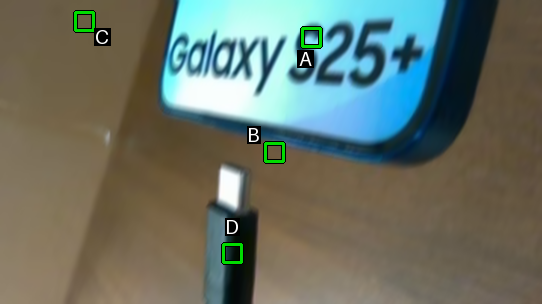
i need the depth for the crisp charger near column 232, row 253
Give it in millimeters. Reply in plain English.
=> The crisp charger near column 232, row 253 lies at roughly 88mm from the camera.
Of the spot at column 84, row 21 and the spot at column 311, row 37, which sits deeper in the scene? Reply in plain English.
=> Of the spot at column 84, row 21 and the spot at column 311, row 37, the more remote from the camera is the spot at column 84, row 21.
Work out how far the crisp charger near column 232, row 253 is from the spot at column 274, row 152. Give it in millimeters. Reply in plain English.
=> The straight-line distance between the crisp charger near column 232, row 253 and the spot at column 274, row 152 is 416mm.
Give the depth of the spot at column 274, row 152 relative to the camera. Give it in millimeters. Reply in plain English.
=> The spot at column 274, row 152 has a depth from the camera of 504mm.
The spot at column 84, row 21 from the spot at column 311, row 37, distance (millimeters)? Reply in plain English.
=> The distance from the spot at column 84, row 21 to the spot at column 311, row 37 is 824mm.
